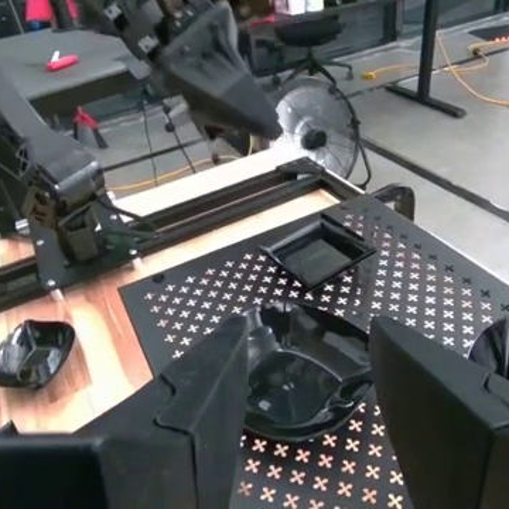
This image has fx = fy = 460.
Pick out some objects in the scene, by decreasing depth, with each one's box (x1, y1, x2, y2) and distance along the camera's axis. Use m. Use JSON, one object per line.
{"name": "black office chair", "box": [274, 16, 353, 86], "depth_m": 3.369}
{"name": "black fan", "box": [269, 76, 361, 178], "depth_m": 2.157}
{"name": "black square tray", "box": [260, 213, 376, 290], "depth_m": 0.353}

